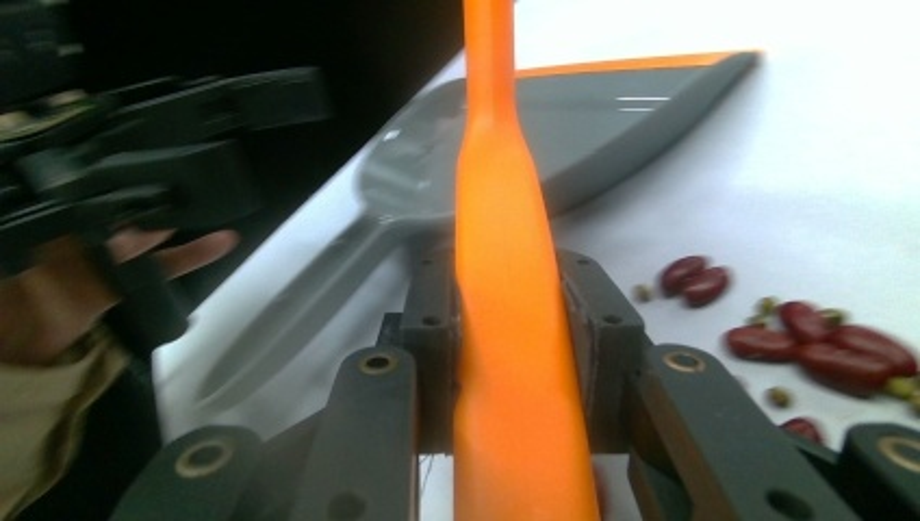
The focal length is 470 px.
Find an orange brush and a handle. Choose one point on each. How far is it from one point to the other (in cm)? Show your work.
Orange brush: at (521, 472), depth ≈ 6.7 cm
Handle: at (289, 322), depth ≈ 18.9 cm
Offset in the image plane ≈ 7.7 cm
Depth offset = 18.9 - 6.7 = 12.2 cm
Total distance = sqrt(offset in the image plane^2 + depth offset^2) = sqrt(7.7^2 + 12.2^2) = 14.4 cm
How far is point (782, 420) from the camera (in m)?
0.108
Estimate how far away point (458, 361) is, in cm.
8.1
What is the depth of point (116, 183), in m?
0.131
